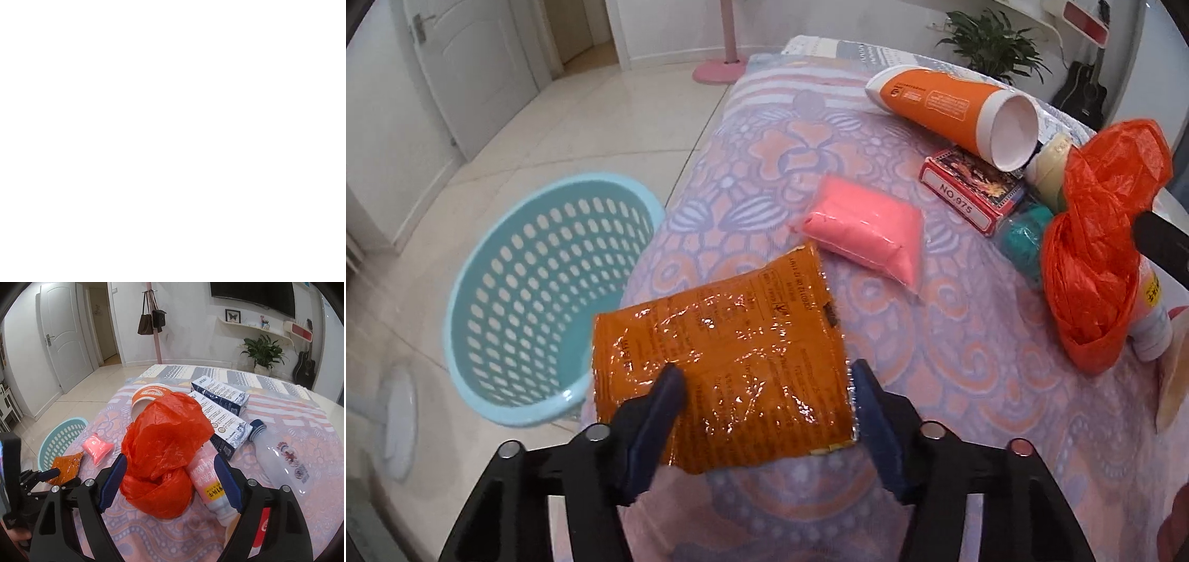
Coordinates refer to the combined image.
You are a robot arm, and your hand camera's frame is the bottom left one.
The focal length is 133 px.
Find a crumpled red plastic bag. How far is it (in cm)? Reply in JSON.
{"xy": [163, 452], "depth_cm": 11.9}
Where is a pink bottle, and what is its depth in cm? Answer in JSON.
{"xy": [212, 486], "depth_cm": 12.5}
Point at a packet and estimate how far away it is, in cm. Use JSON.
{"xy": [66, 464], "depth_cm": 18.1}
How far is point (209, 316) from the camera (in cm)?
111.7
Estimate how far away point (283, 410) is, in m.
0.262
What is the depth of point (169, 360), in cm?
165.2
